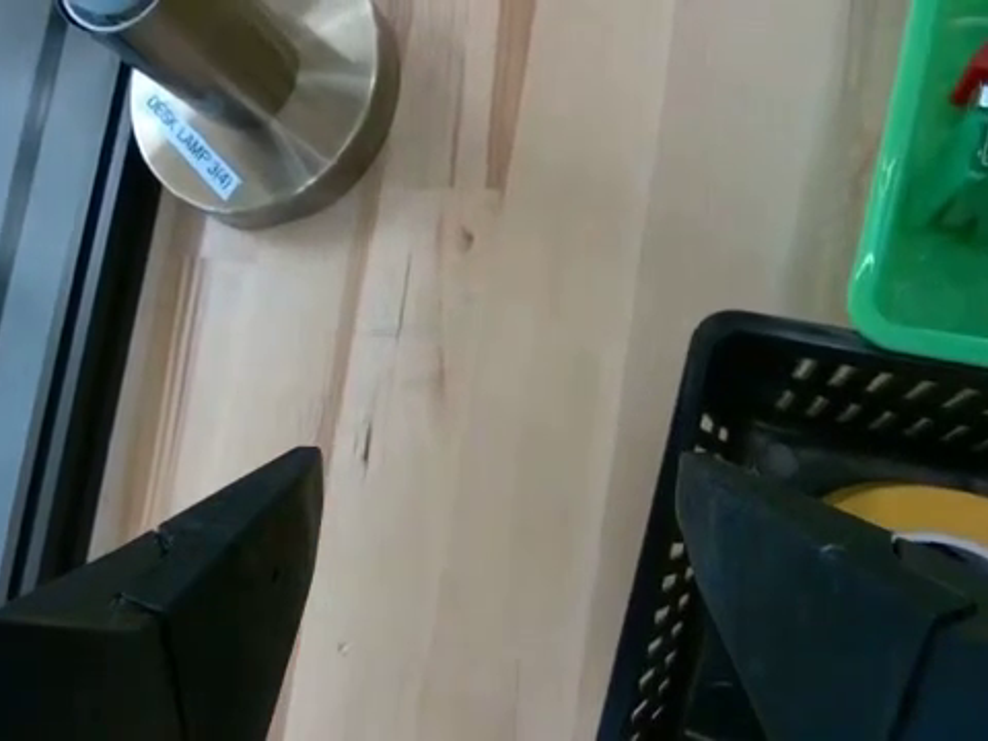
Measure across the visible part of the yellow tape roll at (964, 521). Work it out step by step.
True size ≈ 1.1 cm
Opposite edges: (961, 549), (982, 497)
Size in pixels = sqrt((982 - 961)^2 + (549 - 497)^2) = 56 px
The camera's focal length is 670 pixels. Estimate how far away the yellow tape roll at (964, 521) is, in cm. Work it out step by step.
Depth = focal length * true size / size in pixels = 670 * 1.1 / 56 = 13.2 cm
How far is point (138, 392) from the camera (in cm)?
25.8
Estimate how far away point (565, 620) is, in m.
0.189
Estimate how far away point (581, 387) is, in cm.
19.7
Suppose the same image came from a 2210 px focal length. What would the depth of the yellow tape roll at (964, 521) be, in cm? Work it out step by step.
Depth = focal length * true size / size in pixels = 2210 * 1.1 / 56 = 43.4 cm
